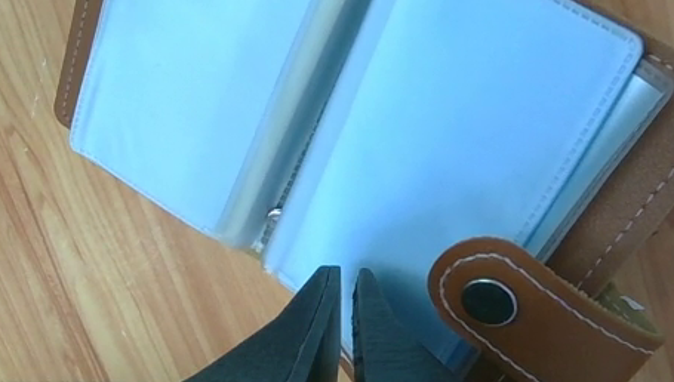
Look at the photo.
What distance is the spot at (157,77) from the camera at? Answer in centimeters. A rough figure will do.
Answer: Around 16 cm
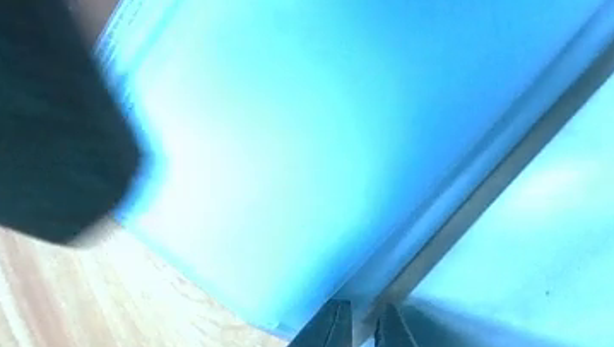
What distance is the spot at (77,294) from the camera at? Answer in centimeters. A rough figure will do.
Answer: Around 17 cm
